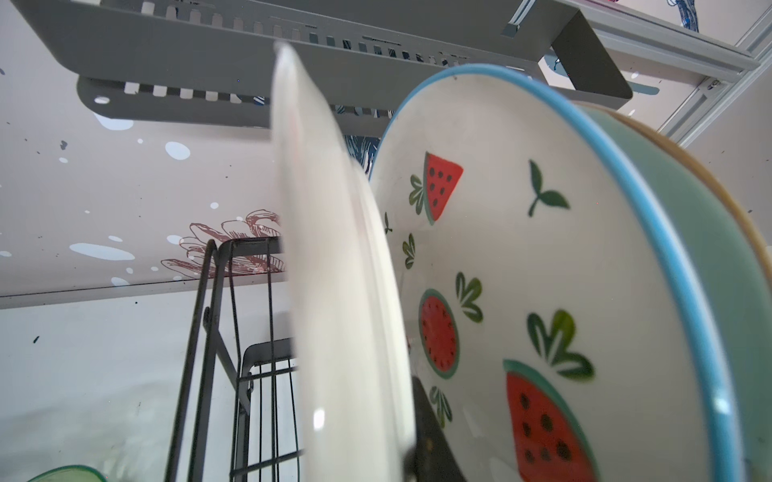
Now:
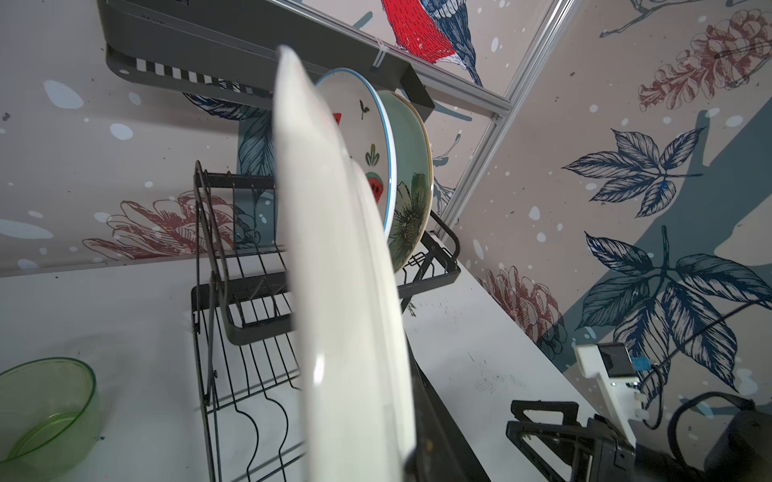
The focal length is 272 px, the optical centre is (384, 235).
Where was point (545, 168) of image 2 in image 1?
out of view
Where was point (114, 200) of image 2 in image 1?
[183, 223]
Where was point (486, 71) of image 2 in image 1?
[714, 3]
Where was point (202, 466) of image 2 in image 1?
out of view
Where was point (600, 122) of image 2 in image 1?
out of view
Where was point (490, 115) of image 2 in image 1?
[697, 81]
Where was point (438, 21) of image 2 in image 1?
out of view
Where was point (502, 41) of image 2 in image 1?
out of view
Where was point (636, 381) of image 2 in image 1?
out of view
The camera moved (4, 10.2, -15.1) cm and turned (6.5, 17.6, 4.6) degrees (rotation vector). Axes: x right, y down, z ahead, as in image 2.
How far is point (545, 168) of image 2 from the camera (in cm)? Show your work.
Same point in image 1: out of view, so can't triangulate
Depth by eye ≈ 69.4 cm
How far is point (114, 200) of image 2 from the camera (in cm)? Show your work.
Same point in image 1: (183, 223)
Lens distortion: small
Corrected for the turn = (183, 223) rotated by (-6.5, -17.6, -4.6) degrees = (8, 282)
Shift in x = 8 - 114 = -106 px
Pixels from centre = 8 - 384 = -376 px
Depth = (focal length · move right - pixels from centre · move ahead) / shift = (272 · 4 - (-376) · (-15.1)) / (-106) = (1088 - 5677.6) / (-106) = -4589.6 / (-106) = 43.3 cm
